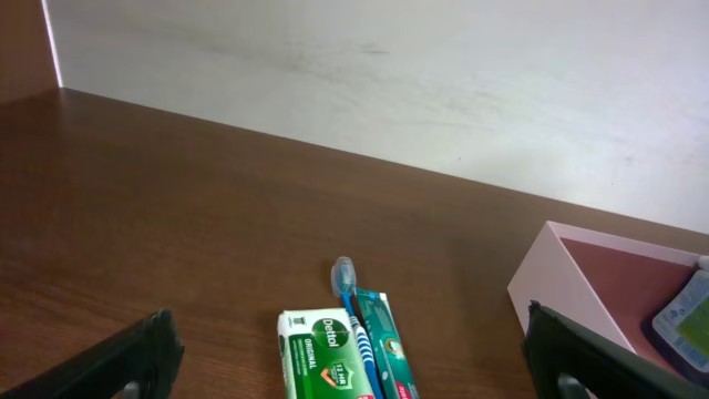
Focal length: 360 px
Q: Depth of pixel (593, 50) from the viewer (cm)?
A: 51.3 cm
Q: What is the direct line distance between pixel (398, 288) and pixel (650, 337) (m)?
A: 0.268 m
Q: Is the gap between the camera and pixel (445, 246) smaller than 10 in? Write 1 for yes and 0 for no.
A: 0
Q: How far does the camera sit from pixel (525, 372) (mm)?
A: 306 mm
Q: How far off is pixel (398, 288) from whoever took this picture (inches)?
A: 14.3 in
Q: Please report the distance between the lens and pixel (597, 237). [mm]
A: 351 mm
